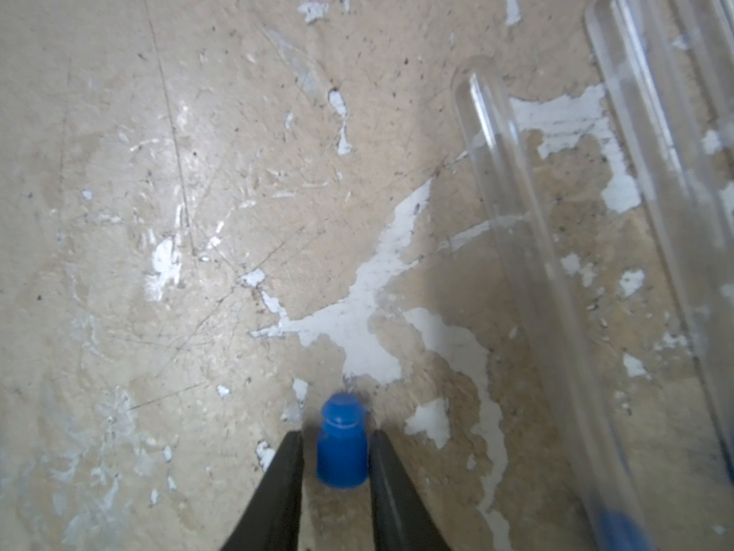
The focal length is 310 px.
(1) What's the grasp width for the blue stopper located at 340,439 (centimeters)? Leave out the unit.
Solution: 1.5
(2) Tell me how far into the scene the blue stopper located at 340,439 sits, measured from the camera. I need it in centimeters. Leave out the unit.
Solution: 9.0
